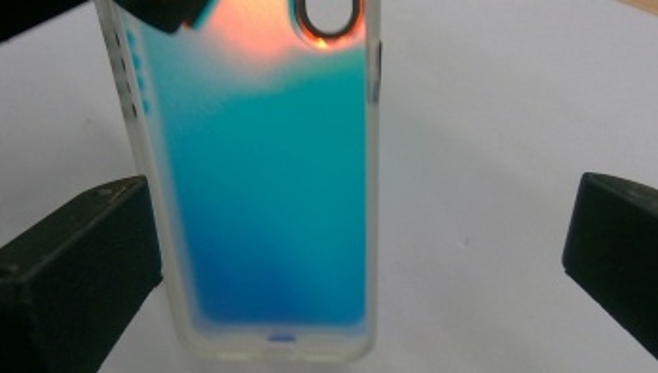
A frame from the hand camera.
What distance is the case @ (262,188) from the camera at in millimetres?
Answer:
132
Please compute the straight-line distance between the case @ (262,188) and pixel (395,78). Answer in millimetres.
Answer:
199
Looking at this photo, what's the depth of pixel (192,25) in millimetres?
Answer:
107
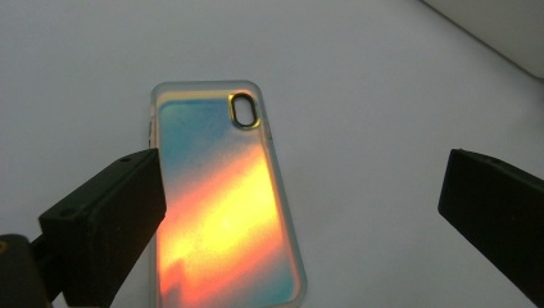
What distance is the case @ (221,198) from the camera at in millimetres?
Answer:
163
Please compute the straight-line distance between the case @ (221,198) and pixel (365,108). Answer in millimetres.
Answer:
140
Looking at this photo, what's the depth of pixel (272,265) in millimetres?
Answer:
148
